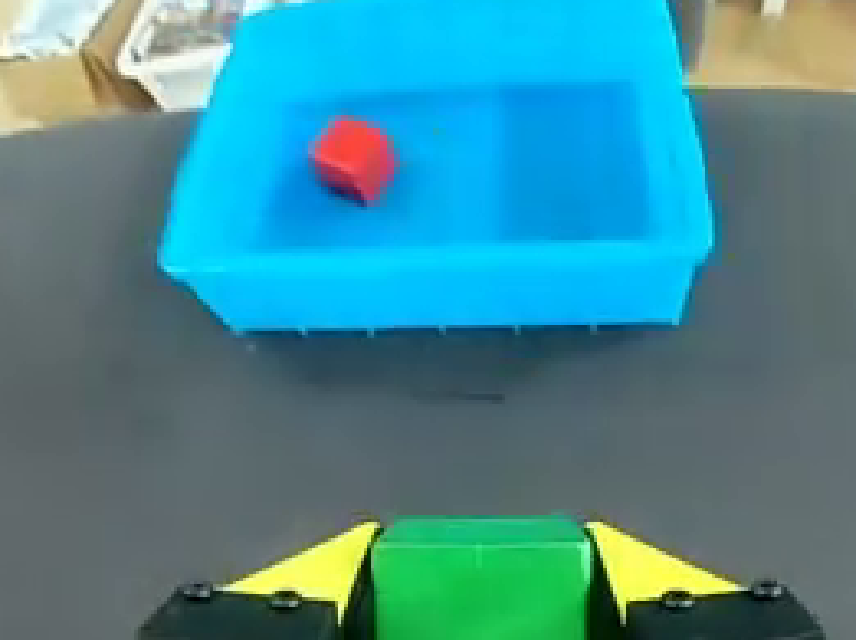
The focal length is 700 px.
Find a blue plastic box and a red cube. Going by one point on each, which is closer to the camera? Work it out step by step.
Blue plastic box: at (424, 283), depth: about 27.4 cm
Red cube: at (349, 159), depth: about 33.0 cm
Comparison: 27.4 < 33.0
Answer: blue plastic box
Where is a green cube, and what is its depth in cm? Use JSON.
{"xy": [480, 638], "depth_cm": 10.2}
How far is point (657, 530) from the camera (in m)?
0.26
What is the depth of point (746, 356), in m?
0.30
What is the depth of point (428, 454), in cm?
28.7
